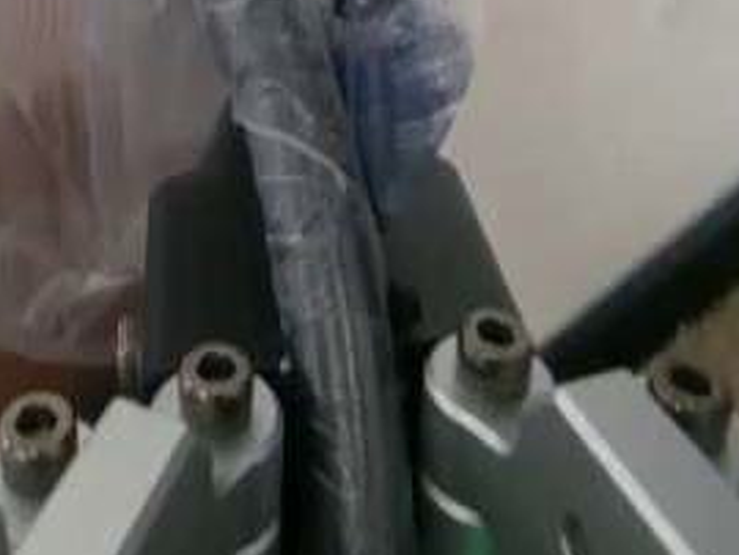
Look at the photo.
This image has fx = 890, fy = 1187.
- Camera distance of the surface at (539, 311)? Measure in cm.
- I'd say 51.9cm.
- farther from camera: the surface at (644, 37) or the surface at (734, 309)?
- That's the surface at (734, 309).
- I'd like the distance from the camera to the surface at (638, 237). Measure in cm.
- Roughly 51.8cm.
